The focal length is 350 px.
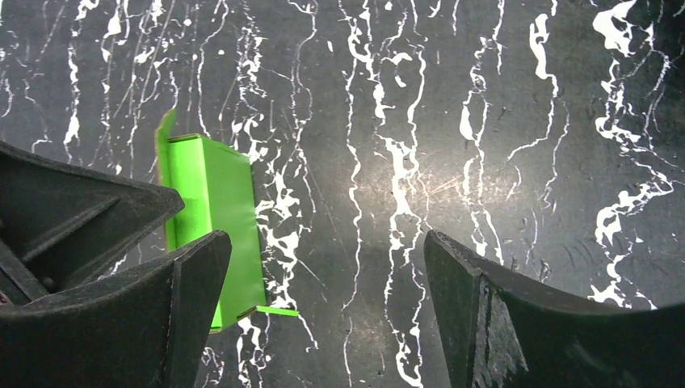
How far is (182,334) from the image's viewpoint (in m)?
0.10

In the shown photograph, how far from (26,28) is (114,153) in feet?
0.58

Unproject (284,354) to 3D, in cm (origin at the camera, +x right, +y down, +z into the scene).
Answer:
(-4.8, 12.9, 28.7)

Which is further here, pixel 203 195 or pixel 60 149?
pixel 60 149

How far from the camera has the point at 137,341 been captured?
82 mm

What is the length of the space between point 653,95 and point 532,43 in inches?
3.70

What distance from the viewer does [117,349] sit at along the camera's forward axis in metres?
0.07

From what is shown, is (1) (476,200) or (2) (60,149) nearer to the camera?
(1) (476,200)

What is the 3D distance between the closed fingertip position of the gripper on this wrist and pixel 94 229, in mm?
108

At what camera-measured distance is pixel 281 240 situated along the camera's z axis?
0.29 meters

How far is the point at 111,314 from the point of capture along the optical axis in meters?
0.07

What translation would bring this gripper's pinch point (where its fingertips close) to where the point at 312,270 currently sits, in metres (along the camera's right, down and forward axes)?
(-0.018, 0.042, 0.139)

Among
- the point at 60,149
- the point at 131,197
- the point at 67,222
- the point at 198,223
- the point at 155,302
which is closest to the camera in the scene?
the point at 155,302

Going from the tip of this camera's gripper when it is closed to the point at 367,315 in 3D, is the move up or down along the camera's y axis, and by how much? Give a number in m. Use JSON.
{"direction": "down", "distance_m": 0.076}

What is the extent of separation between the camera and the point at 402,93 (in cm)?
28.8

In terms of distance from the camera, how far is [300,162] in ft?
0.98

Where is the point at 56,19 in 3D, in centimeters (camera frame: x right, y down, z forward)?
(-29.3, -18.2, 35.5)

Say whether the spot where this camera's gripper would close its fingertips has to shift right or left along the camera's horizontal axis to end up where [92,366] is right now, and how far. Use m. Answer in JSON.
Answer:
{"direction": "left", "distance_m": 0.041}

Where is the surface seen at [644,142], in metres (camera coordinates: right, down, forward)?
(0.221, -0.040, 0.254)

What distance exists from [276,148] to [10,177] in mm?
185

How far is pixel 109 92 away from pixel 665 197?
0.48 meters

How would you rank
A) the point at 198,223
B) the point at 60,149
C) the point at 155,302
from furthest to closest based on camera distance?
1. the point at 60,149
2. the point at 198,223
3. the point at 155,302

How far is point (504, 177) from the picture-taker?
0.882 feet

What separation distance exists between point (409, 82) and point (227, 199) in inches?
6.77

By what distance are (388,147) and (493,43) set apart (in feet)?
0.39

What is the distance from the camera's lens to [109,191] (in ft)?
0.54
